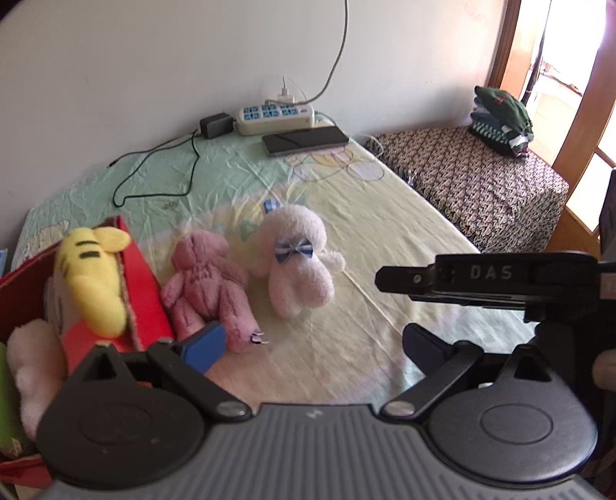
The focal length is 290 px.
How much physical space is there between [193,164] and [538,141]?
5.638 ft

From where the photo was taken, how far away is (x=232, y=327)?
258 millimetres

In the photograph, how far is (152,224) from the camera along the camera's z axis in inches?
15.41

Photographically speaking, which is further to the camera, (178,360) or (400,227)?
(400,227)

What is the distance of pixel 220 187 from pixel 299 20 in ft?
1.49

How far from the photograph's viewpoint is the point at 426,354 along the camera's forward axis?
109mm

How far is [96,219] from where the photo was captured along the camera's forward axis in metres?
0.40

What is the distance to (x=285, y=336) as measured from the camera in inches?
11.51

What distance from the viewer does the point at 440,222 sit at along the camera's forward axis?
1.355ft

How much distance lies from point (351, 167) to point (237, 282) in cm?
30.7

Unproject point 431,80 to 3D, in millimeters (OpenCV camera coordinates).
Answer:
(406, -620, 821)

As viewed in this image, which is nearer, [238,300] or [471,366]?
[471,366]

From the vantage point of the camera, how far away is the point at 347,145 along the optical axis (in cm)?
54.6

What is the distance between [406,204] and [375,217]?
6.4cm

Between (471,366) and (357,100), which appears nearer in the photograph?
(471,366)

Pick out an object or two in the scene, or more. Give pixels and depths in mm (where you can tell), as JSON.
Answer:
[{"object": "dark phone", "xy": [304, 138], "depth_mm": 544}, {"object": "power strip", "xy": [275, 115], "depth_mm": 557}, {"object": "red box", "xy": [142, 300], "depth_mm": 200}, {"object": "pale pink plush", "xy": [30, 369]}, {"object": "blue bow", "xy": [285, 250], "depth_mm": 301}, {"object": "darker pink bear", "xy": [207, 285], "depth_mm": 279}]

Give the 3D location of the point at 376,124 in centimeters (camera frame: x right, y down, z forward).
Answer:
(19.6, -43.0, 85.8)

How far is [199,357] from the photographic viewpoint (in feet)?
0.34
